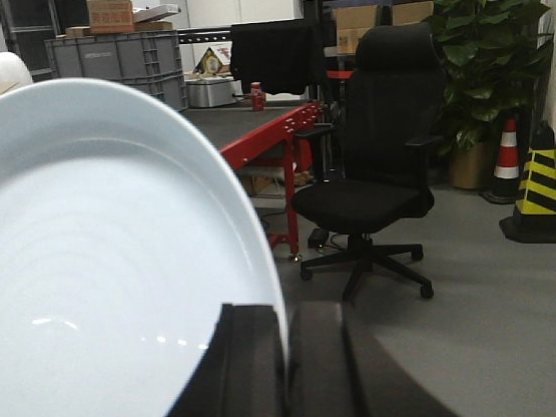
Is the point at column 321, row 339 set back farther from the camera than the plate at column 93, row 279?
no
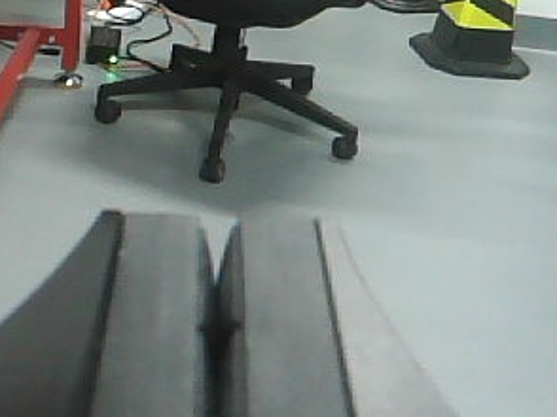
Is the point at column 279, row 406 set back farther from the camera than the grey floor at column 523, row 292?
no
